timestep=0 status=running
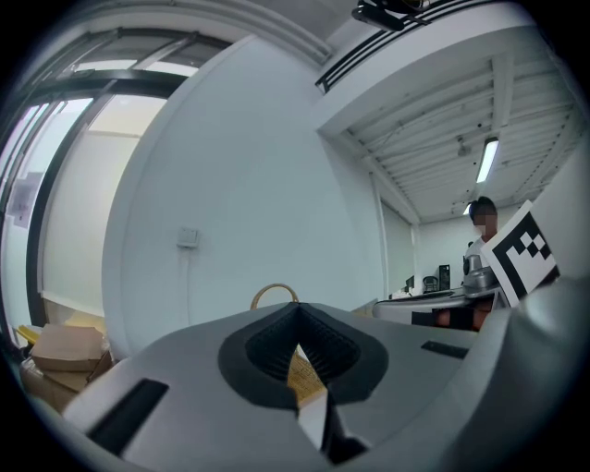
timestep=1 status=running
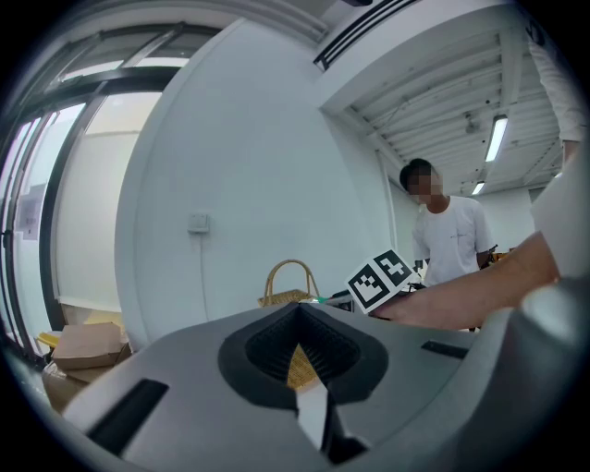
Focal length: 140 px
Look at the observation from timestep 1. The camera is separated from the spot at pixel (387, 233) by 60.5 inches.
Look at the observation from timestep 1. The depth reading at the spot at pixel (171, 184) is 18.6 inches.
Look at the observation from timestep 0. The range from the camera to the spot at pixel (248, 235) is 26.7 inches.
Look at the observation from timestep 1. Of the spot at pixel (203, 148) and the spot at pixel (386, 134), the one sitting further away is the spot at pixel (386, 134).
